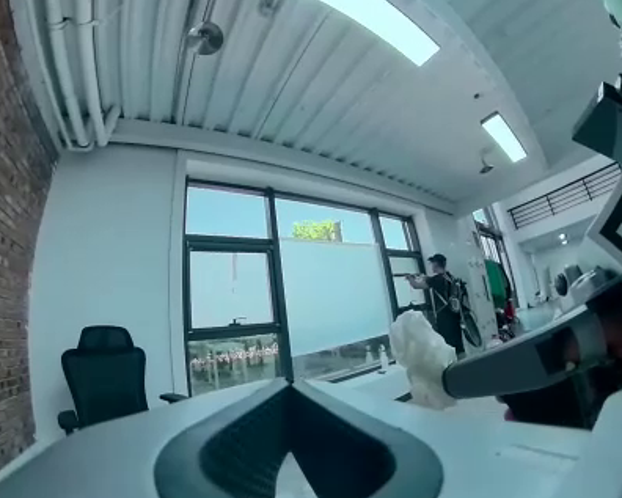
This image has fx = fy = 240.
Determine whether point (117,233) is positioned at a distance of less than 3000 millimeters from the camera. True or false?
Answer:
true
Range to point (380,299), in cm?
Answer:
305.7 centimeters
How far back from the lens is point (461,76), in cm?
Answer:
176.3 centimeters
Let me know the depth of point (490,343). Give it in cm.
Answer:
268.2 centimeters
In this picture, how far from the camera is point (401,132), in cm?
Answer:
252.3 centimeters
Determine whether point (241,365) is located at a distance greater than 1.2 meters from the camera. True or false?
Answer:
true
